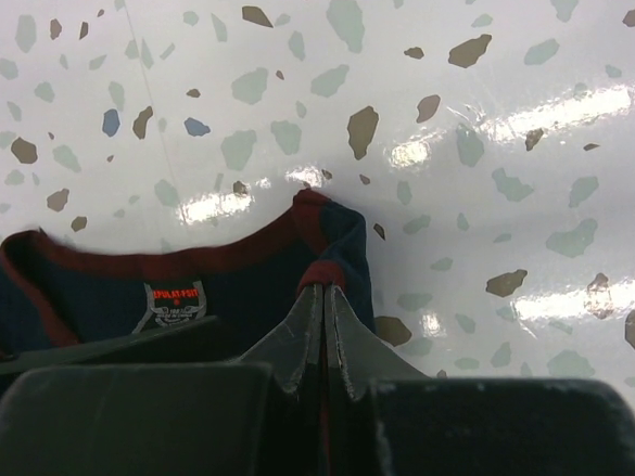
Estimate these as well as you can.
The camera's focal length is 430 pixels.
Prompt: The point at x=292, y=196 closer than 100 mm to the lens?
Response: no

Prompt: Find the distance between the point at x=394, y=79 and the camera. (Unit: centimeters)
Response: The point at x=394, y=79 sits about 19.9 cm away.

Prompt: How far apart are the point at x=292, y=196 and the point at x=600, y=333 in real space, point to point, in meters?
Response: approx 0.161 m

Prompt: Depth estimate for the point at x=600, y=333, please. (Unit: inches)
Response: That's 7.5 in.

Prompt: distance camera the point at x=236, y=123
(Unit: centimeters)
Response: Roughly 22.7 cm.

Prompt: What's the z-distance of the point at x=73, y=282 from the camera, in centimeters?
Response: Depth: 27.7 cm.

